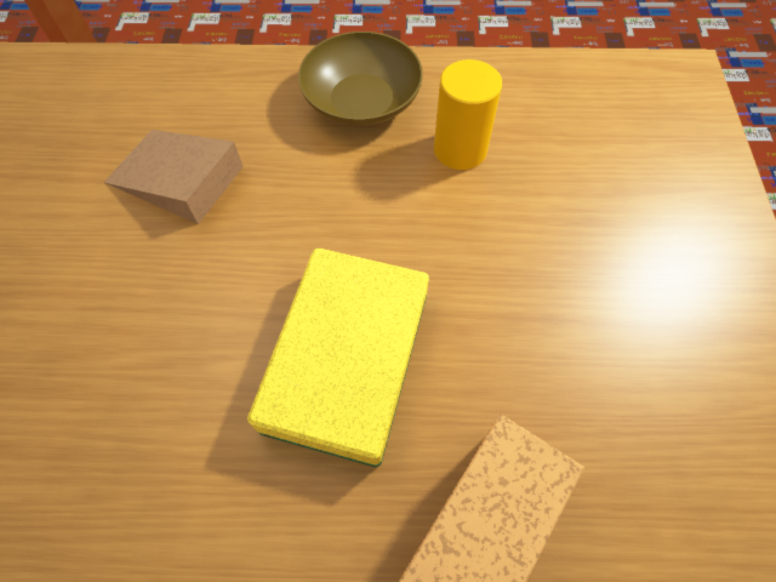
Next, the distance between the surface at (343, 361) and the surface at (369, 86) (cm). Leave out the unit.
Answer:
23
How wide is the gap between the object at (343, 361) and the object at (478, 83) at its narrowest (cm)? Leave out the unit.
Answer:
10
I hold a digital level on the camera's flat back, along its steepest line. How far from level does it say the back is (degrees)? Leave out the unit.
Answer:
27
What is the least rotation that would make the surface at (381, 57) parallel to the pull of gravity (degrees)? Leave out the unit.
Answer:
49
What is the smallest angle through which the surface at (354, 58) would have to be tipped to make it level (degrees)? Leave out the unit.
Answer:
37
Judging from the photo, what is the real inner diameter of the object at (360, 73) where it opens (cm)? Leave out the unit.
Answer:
9
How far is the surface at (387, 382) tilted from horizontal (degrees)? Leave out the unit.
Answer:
0
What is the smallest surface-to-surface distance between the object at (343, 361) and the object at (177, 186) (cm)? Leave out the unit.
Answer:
9
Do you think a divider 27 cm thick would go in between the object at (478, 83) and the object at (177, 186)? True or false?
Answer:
False.
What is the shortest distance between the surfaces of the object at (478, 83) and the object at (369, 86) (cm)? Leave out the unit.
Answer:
2
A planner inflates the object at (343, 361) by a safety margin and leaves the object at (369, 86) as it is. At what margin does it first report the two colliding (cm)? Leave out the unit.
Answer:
10
